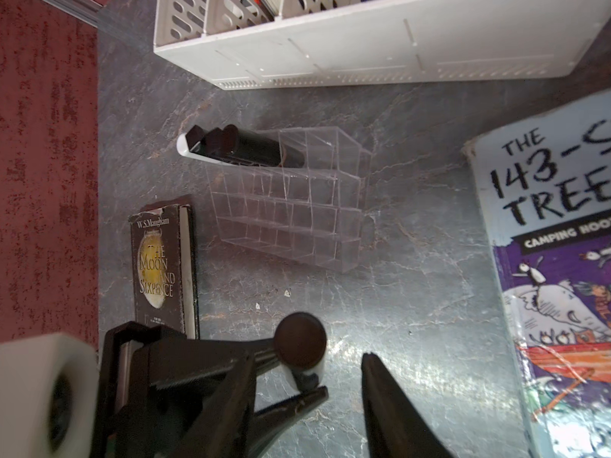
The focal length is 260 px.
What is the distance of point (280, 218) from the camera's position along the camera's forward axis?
0.28 metres

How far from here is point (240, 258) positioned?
0.32m

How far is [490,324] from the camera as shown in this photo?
0.18 meters

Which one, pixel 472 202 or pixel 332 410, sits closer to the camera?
pixel 472 202

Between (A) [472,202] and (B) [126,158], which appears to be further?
(B) [126,158]

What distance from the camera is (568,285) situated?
14.5cm

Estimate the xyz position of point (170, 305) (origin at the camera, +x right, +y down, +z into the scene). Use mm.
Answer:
(-193, 101, 368)

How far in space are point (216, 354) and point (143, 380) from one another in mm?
34

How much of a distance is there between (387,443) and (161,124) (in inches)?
18.46

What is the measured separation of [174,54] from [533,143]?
0.30m

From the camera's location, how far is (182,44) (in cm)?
22.2

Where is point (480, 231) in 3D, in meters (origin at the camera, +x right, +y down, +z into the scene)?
(0.125, 0.002, 0.185)

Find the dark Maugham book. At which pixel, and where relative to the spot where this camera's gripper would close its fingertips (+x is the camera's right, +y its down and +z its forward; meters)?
[159, 270], offset (-0.218, 0.008, 0.287)

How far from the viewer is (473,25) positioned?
0.430 feet

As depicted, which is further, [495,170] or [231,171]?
[231,171]

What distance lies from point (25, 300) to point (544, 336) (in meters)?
0.78

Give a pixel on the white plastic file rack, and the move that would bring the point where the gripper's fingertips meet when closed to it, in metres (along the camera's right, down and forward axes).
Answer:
(340, 50), offset (0.024, -0.166, 0.083)

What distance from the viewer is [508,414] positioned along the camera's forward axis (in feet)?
0.59

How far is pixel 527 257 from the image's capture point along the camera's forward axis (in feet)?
0.51
